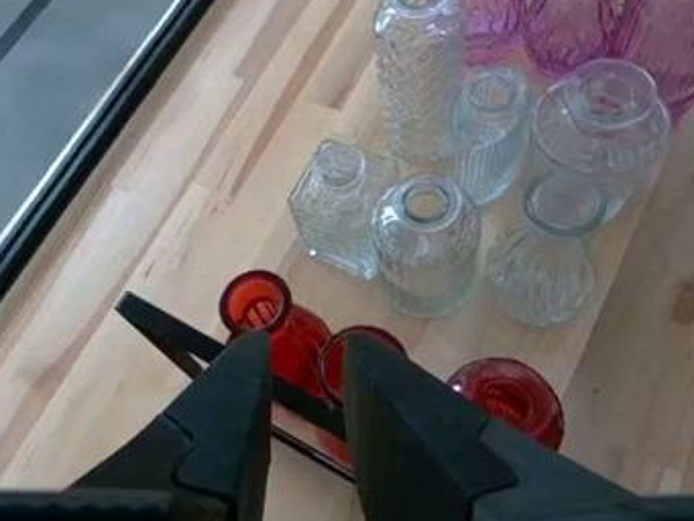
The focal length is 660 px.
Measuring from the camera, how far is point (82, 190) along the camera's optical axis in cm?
56.5

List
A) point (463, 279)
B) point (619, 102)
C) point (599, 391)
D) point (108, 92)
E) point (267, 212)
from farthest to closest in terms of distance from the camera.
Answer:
point (108, 92)
point (267, 212)
point (599, 391)
point (463, 279)
point (619, 102)

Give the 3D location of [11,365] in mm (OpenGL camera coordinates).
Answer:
(-267, -84, -494)

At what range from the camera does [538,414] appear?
273mm

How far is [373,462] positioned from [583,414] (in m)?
0.39

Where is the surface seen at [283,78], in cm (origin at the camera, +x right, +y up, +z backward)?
(-5.9, 16.7, -59.7)

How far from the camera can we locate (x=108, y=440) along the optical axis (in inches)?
18.08

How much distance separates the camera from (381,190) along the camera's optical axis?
1.265 ft

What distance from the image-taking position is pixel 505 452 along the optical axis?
6.9 centimetres

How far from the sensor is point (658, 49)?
0.43m

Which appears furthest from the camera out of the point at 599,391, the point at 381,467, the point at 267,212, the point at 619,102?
the point at 267,212

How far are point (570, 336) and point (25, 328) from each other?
40.4cm

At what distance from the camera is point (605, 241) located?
0.44 m

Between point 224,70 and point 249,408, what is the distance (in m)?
0.58

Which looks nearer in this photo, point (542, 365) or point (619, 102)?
point (619, 102)

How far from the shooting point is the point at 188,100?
0.60 meters

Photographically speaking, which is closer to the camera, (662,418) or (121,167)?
(662,418)

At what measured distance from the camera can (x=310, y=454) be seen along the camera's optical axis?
0.44m

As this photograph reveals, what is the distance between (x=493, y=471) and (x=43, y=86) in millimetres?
2079

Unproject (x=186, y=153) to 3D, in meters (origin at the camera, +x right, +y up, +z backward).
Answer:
(-0.143, 0.095, -0.570)

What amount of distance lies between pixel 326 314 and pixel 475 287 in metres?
0.10

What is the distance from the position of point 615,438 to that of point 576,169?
0.17 metres
